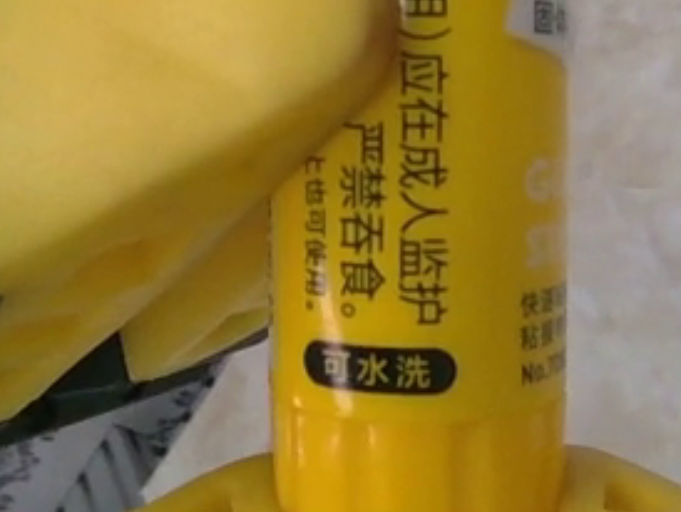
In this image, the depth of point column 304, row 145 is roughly 7.1 cm.
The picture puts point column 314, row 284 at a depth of 7.6 cm.
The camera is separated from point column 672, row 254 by 43.2 cm.
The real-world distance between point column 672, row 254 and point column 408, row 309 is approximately 38.7 cm.
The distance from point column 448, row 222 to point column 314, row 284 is 1.2 cm.
